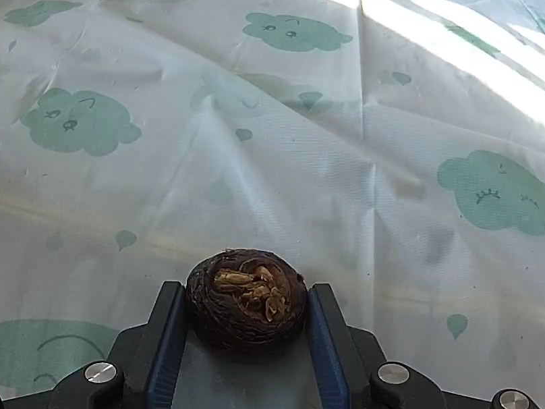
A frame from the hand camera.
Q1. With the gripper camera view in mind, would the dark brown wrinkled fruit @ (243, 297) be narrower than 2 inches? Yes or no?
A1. yes

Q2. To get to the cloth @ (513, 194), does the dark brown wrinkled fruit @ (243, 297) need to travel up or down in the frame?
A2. up

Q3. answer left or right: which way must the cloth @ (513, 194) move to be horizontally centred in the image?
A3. left

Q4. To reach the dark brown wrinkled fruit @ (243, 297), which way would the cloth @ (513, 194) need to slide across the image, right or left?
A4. left

